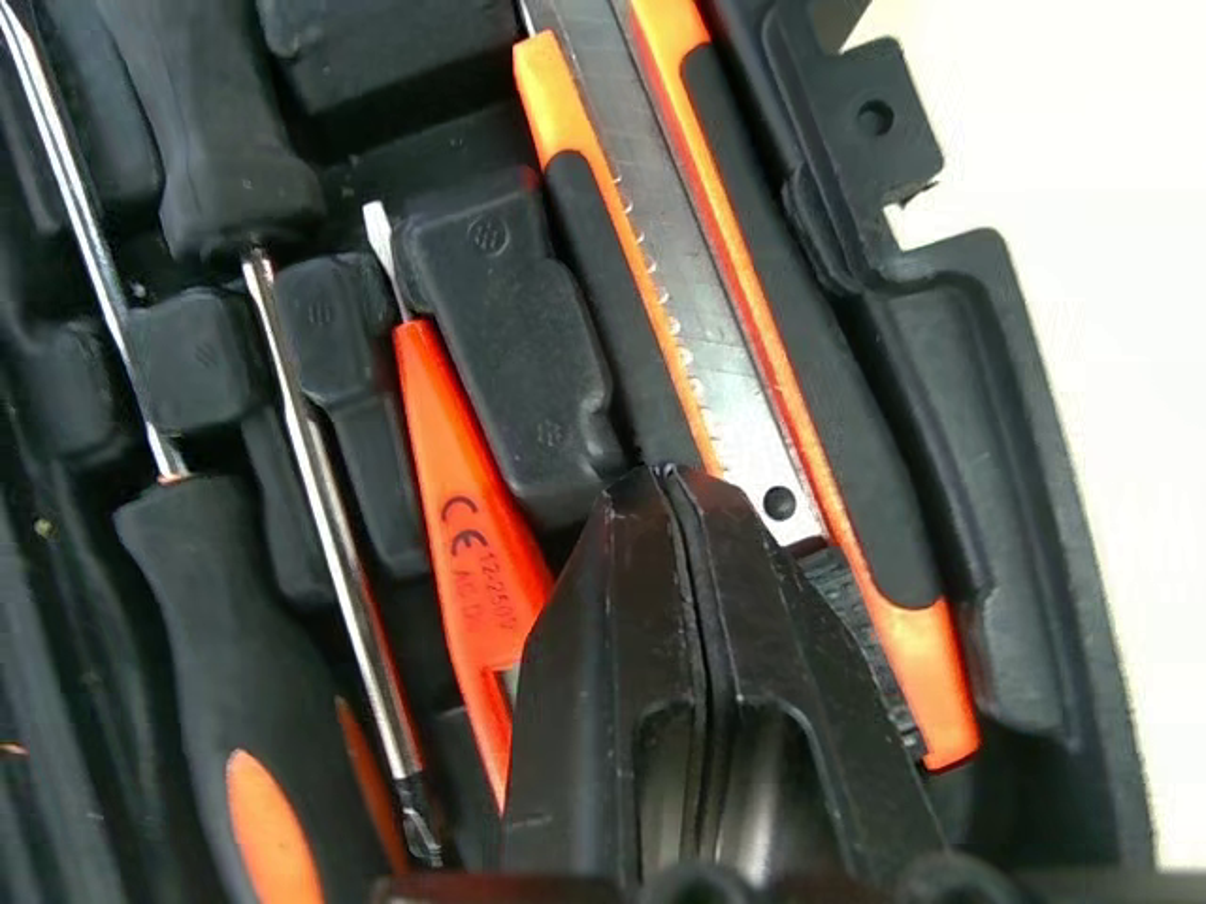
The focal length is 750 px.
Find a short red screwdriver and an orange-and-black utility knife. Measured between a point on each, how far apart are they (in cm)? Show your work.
Short red screwdriver: pixel (453, 520), depth ≈ 10.9 cm
Orange-and-black utility knife: pixel (754, 375), depth ≈ 10.6 cm
Gap across the image ≈ 4.8 cm
Depth gap = 10.9 - 10.6 = 0.3 cm
Total distance = √(gap across the image² + depth gap²) = √(4.8² + 0.3²) = 4.8 cm
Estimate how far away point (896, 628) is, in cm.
10.4
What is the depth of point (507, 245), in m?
0.106
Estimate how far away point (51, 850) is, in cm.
10.6
